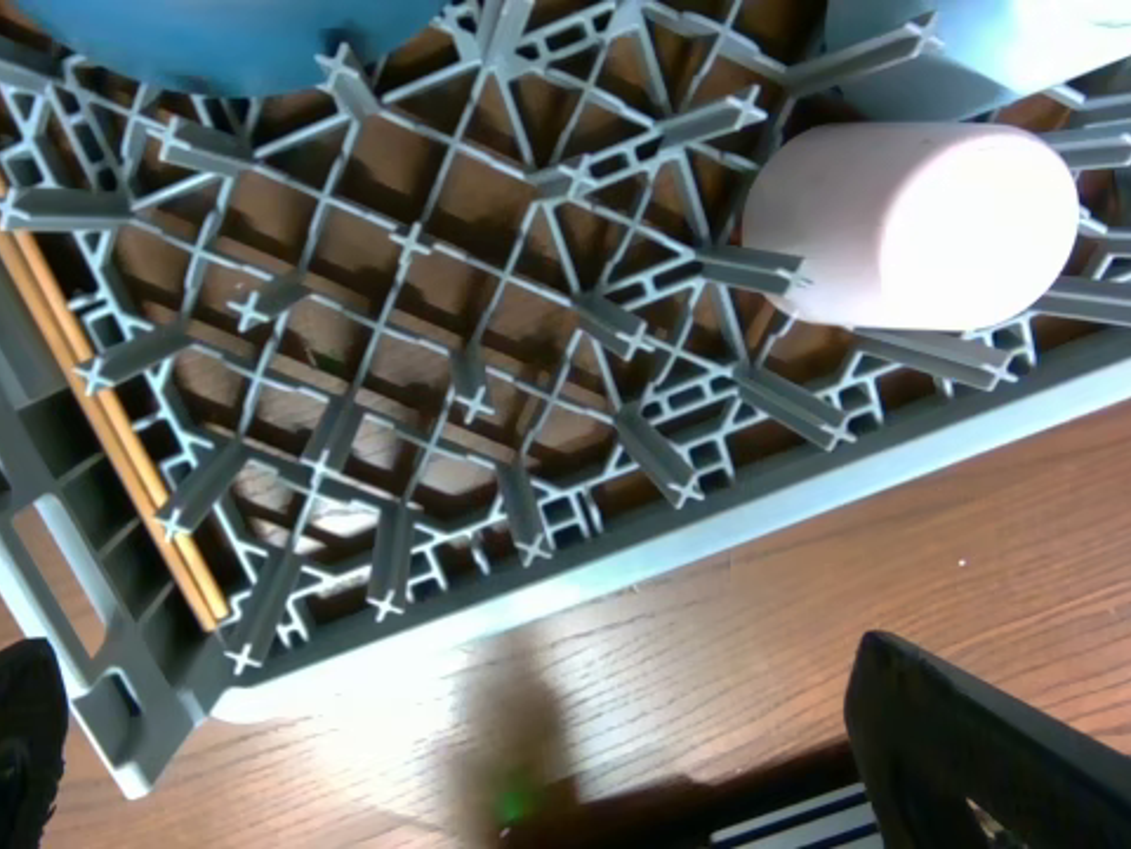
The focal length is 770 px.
1. If the white cup seen at [924, 211] were pushed sideways toward the image's nearest edge, would it go right or left?
Right.
2. Pushed sideways the short way to the frame's border, which border does the white cup seen at [924, 211] hit, left or right?
Right.
3. If you stood in front of the camera facing into its lens, which hand would be on the side of the thin wooden stick seen at [20, 248]: left or right?
Right.
